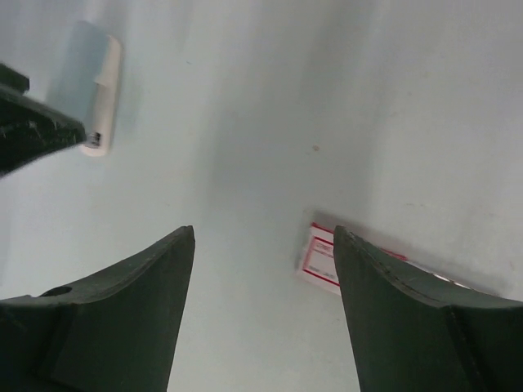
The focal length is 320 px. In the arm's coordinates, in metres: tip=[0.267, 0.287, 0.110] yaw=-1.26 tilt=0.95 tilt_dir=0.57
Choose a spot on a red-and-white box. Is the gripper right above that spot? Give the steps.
Red-and-white box: at (327, 257)
Spot straight below the gripper: (306, 223)
Error right in the picture ≈ 0.017 m
Error up in the picture ≈ -0.023 m
Picture right, in the arm's axes = (cos(yaw), sin(yaw)) = (cos(-1.26), sin(-1.26)) = (0.306, -0.952)
Picture up, in the arm's axes = (-sin(yaw), cos(yaw)) = (0.952, 0.306)
Move = error right × picture right + error up × picture up = 0.017 × (0.306, -0.952) + (-0.023) × (0.952, 0.306) = (-0.017, -0.023) m
New position = tip + move = (0.267, 0.287) + (-0.017, -0.023) = (0.250, 0.264) m
Length of the move = √((-0.017)² + (-0.023)²) = 0.029 m
Lined up (within 0.02 m)? 0.029 ≥ 0.02, so no
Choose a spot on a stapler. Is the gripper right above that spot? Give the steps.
Stapler: at (94, 88)
Spot straight below the gripper: (306, 223)
Error right in the picture ≈ -0.191 m
Error up in the picture ≈ 0.120 m
Picture right, in the arm's axes = (cos(yaw), sin(yaw)) = (cos(-1.26), sin(-1.26)) = (0.306, -0.952)
Picture up, in the arm's axes = (-sin(yaw), cos(yaw)) = (0.952, 0.306)
Move = error right × picture right + error up × picture up = -0.191 × (0.306, -0.952) + 0.120 × (0.952, 0.306) = (0.056, 0.219) m
New position = tip + move = (0.267, 0.287) + (0.056, 0.219) = (0.323, 0.506) m
Length of the move = √(0.056² + 0.219²) = 0.226 m
Lined up (within 0.02 m)? 0.226 ≥ 0.02, so no
